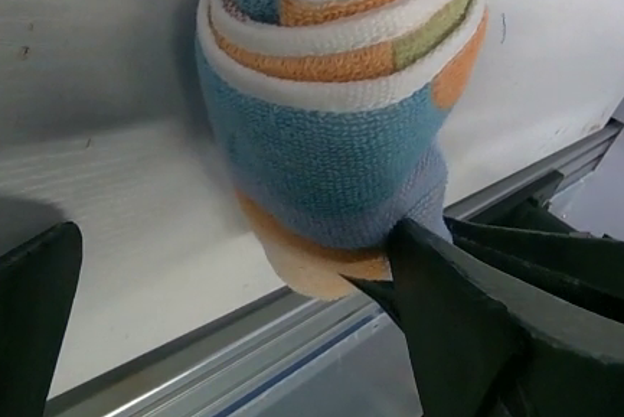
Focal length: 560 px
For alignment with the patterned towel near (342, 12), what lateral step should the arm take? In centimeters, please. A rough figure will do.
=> About 2 cm to the right, I think.
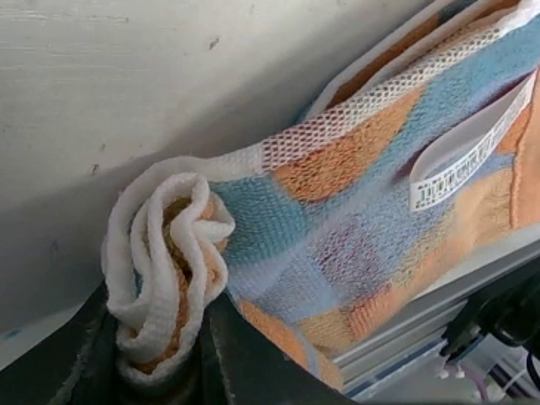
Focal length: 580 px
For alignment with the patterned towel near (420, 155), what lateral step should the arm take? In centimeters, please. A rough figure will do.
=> About 7 cm to the right, I think.
